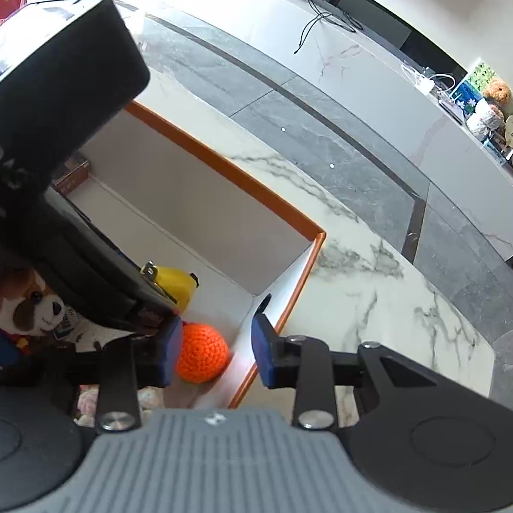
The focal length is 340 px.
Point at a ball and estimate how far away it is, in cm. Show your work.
Location: (204, 351)
Edges: (199, 383), (208, 325)
Apparent size = √((208 - 199)² + (383 - 325)²) = 59 px
Real size ≈ 3.9 cm
Distance from the camera = focal length × real size / apparent size = 340 × 3.9 / 59 = 22.5 cm
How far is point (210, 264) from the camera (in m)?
0.30
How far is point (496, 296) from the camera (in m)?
1.11
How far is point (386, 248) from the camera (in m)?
0.39
